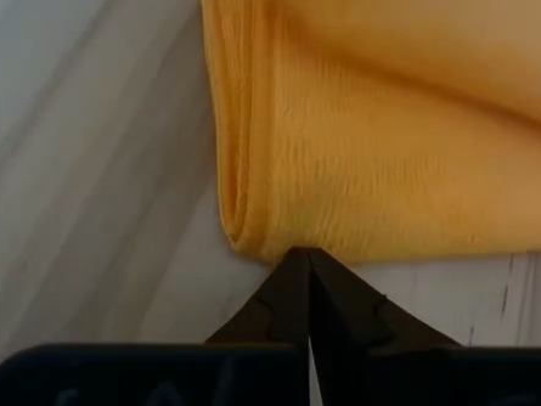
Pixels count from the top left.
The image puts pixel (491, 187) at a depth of 4.6 in.
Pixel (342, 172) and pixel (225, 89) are 1.6 in apart.
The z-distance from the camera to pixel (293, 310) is 2.7 in.
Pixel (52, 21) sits 4.4 in from the camera.
